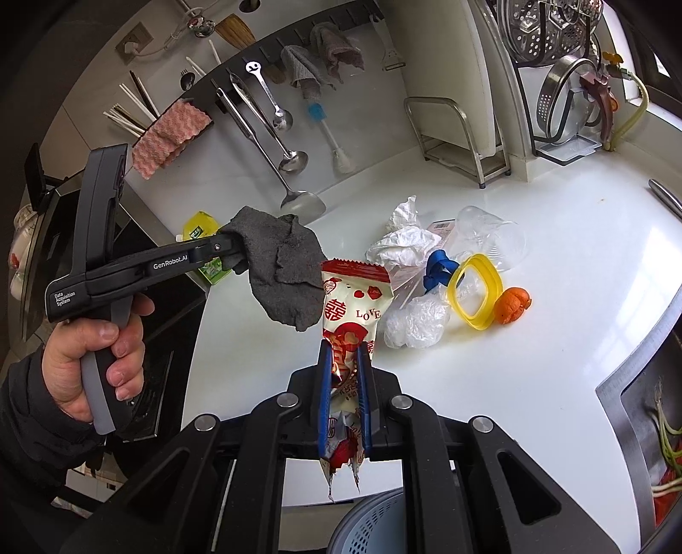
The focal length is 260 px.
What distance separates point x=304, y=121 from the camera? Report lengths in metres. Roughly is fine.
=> 0.48m.
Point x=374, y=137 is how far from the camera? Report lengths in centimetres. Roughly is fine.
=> 52cm.
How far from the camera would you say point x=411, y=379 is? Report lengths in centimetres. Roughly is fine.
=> 26cm.
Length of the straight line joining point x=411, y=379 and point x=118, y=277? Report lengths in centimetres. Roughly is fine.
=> 27cm.
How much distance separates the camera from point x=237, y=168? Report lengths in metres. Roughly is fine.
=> 0.52m.
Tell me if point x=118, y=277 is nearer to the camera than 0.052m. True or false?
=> False.
